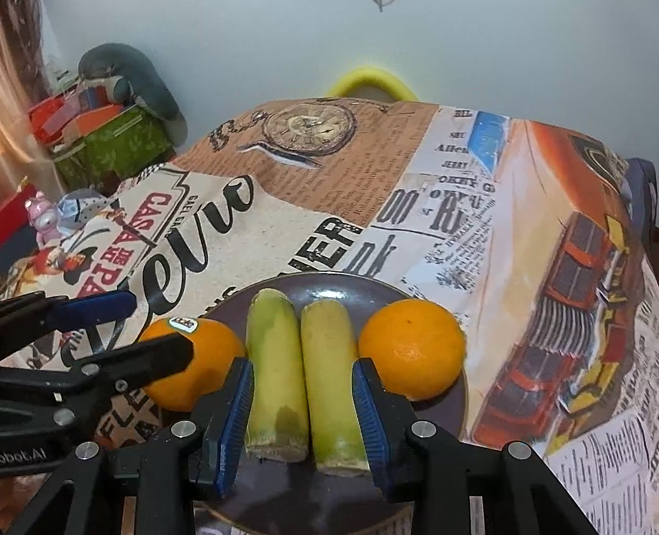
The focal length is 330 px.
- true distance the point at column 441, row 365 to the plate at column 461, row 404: 3.5 centimetres
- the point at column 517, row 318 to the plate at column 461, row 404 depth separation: 4.1 centimetres
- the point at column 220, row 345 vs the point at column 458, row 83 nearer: The point at column 220, row 345
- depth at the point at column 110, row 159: 111.1 centimetres
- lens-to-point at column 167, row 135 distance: 142.5 centimetres
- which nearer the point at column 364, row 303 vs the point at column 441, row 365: The point at column 441, row 365
